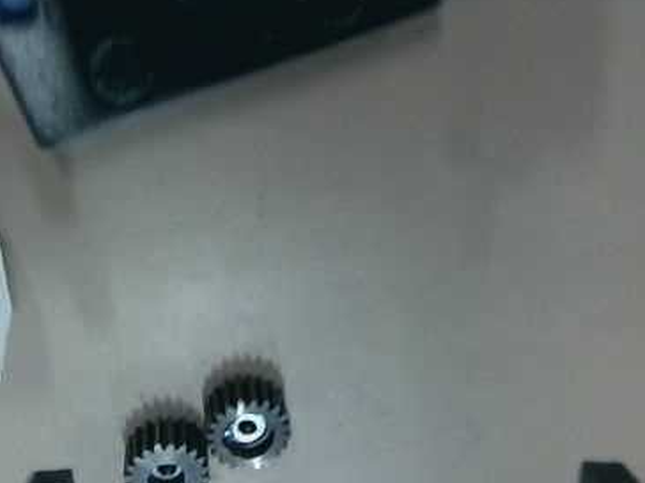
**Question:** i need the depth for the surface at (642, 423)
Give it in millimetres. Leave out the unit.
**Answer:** 240

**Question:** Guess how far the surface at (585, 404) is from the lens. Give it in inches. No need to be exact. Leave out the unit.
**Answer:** 9

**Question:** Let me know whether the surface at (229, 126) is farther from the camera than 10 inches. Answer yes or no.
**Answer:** No

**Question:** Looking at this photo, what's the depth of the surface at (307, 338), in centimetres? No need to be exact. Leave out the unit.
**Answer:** 21

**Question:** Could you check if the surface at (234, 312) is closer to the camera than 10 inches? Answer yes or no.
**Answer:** Yes

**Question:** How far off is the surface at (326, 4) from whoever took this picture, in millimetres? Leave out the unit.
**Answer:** 161

